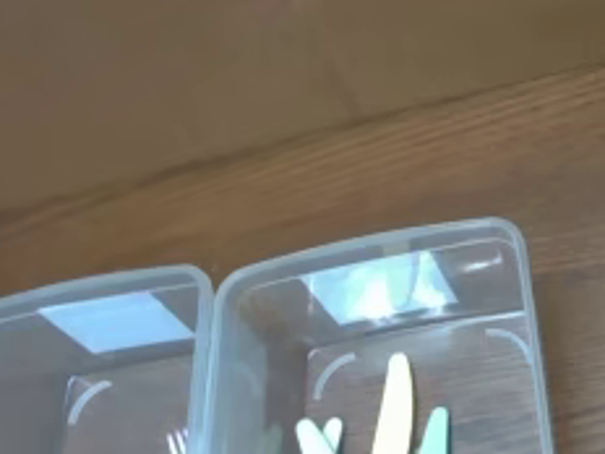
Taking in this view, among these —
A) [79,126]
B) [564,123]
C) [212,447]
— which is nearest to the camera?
[212,447]

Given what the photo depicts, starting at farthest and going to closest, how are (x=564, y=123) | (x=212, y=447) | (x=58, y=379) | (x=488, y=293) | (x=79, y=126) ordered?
(x=79, y=126) → (x=58, y=379) → (x=564, y=123) → (x=488, y=293) → (x=212, y=447)

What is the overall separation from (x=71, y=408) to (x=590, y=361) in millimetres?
373

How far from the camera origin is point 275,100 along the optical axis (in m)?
0.654

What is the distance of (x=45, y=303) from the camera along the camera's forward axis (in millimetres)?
585

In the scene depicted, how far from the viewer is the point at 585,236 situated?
53.5 cm

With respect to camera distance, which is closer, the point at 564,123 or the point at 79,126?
the point at 564,123

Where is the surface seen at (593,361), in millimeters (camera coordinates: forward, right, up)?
(491, 177, -82)

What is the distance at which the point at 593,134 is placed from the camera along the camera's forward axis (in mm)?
572

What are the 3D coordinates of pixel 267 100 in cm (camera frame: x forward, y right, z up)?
(65.5, -2.2, 9.4)

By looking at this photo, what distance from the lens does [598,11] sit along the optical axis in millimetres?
558

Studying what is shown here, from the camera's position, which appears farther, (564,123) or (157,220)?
(157,220)

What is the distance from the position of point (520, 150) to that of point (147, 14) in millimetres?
266

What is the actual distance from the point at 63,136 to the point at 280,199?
0.174 m

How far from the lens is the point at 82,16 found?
1.951 feet

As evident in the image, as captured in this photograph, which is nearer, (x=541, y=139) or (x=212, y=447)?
(x=212, y=447)

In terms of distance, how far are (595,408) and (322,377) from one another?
0.597 feet

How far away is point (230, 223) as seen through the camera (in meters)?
0.677

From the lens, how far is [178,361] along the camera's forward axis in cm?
62.6

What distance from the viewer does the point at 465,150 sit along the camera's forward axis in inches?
24.18

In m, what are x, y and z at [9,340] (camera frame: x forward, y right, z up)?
(0.601, -0.186, -0.075)

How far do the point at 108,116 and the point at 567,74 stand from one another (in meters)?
0.345

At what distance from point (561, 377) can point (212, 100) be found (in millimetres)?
331
